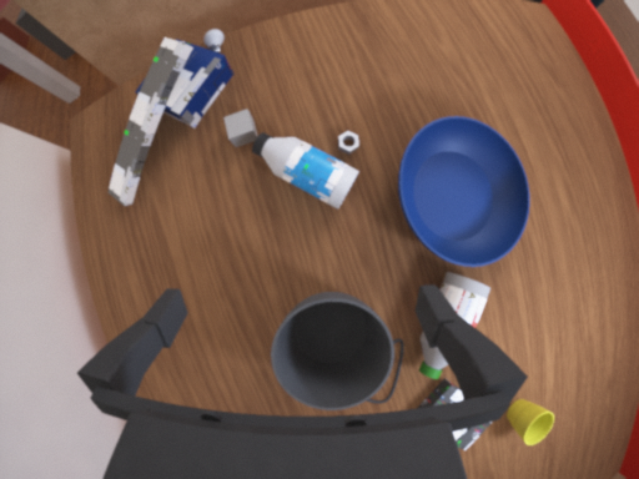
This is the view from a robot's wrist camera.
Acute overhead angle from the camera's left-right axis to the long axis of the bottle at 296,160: 30 degrees
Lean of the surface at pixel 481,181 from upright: 89 degrees
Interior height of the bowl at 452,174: 5.0 cm
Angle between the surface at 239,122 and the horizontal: 0 degrees
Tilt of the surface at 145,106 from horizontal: 19 degrees
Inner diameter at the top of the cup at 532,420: 6.0 cm
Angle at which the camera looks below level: 88 degrees
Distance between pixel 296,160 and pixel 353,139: 9.5 cm
